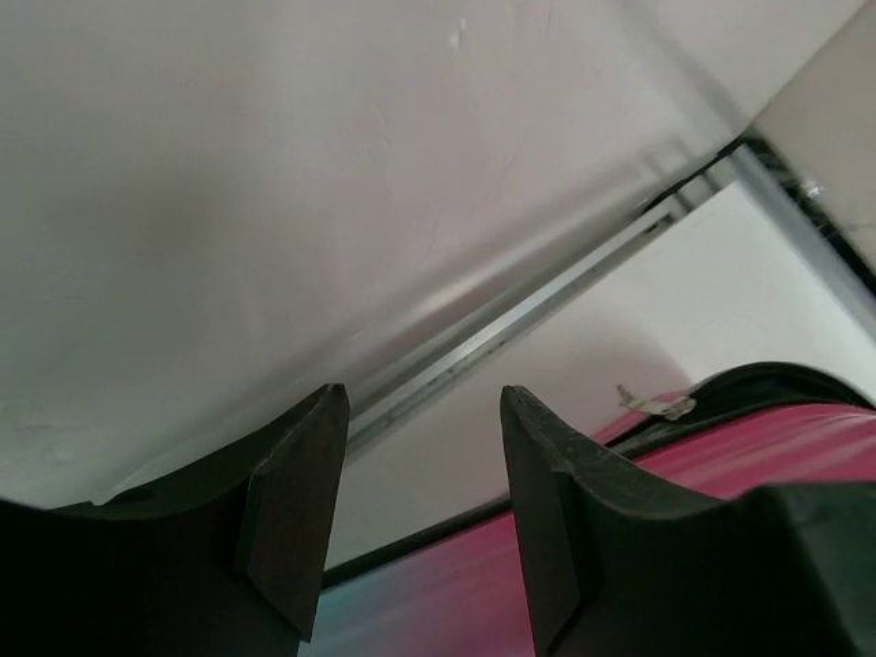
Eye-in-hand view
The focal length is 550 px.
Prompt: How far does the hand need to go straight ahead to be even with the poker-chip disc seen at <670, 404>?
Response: I don't see the poker-chip disc anywhere in the frame.

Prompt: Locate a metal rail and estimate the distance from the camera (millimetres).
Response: <548, 308>, 390 mm

